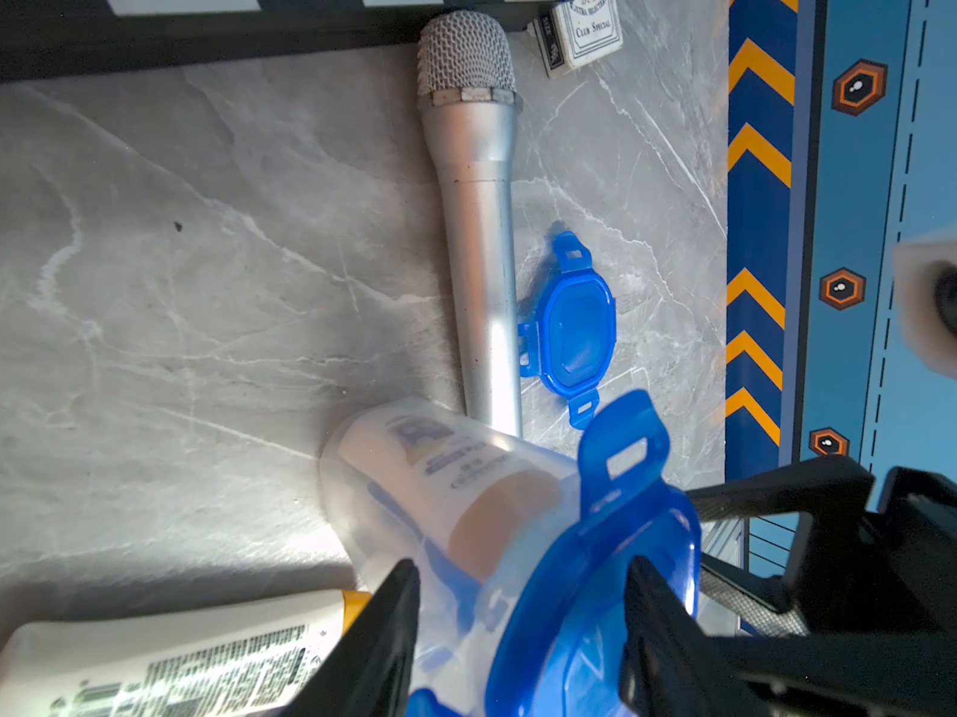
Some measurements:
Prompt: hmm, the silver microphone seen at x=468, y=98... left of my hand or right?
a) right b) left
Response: b)

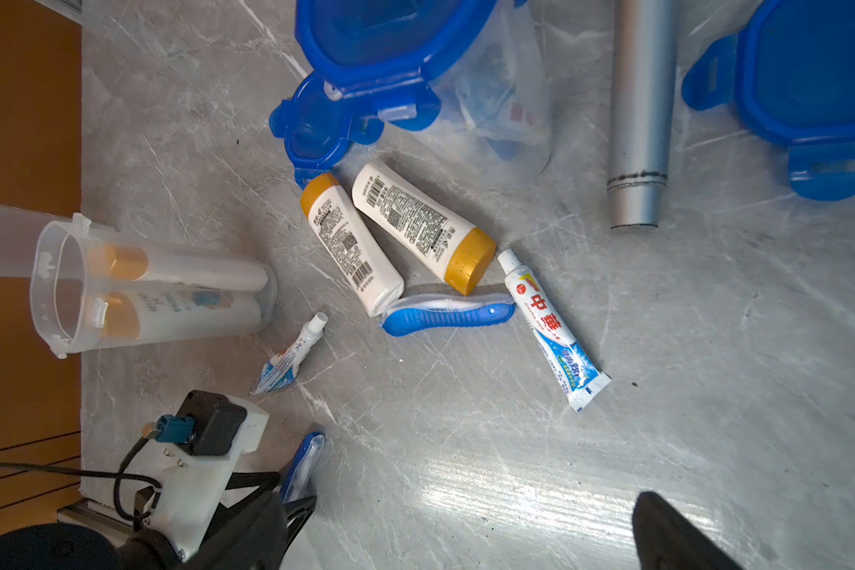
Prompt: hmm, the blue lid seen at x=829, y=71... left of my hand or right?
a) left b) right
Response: b)

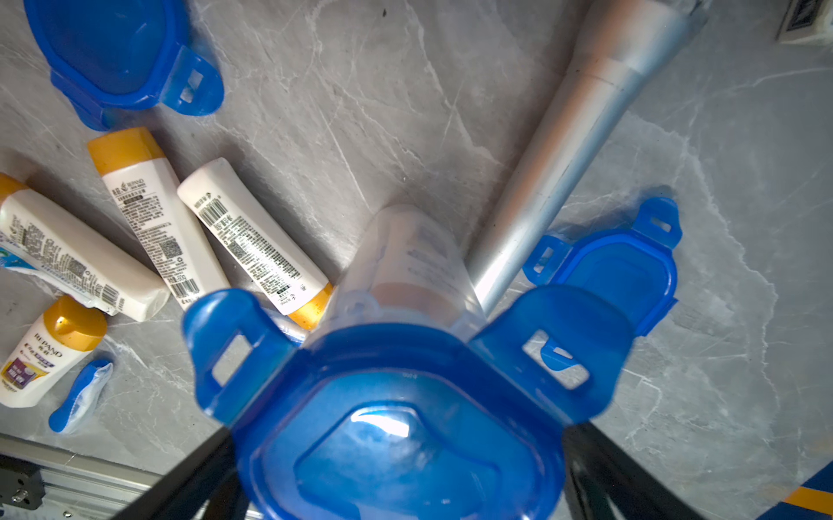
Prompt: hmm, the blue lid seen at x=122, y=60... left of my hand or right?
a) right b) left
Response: b)

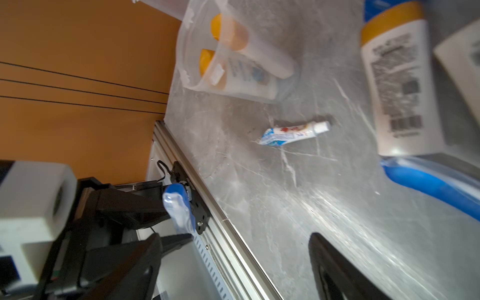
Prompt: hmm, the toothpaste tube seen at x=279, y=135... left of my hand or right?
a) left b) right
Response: b)

